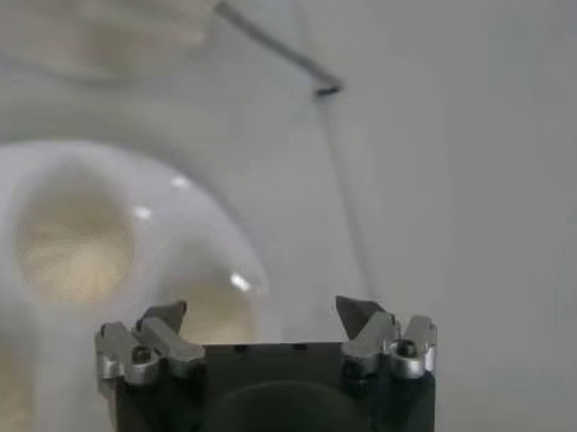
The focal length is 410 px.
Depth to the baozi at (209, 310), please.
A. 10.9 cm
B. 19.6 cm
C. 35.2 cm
C. 35.2 cm
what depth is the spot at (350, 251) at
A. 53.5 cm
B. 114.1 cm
A. 53.5 cm
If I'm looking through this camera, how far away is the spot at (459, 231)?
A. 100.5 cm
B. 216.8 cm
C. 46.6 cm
C. 46.6 cm
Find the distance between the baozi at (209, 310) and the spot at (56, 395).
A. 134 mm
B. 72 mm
A. 134 mm
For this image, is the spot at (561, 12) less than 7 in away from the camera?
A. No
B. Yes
A. No
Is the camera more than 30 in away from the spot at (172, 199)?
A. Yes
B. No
B. No
